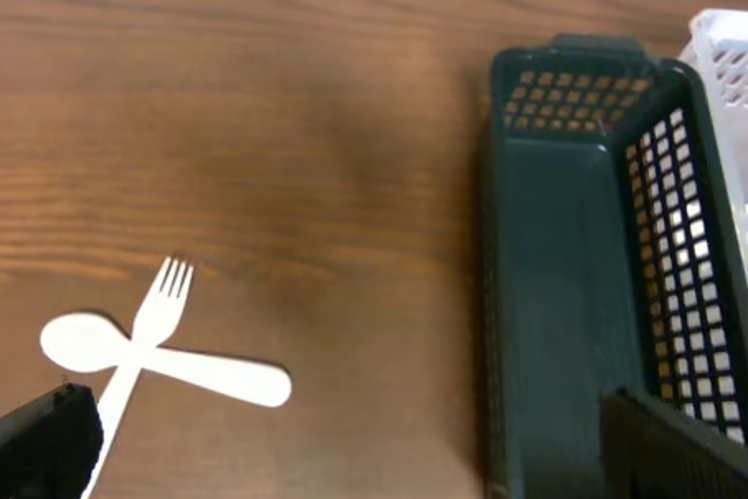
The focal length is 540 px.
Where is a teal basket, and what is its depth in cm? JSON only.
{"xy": [618, 308], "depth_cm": 35.4}
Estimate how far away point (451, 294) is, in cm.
35.6
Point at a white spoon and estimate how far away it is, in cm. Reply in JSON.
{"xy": [85, 346], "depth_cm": 33.3}
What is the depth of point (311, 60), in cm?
41.9
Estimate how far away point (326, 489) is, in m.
0.31
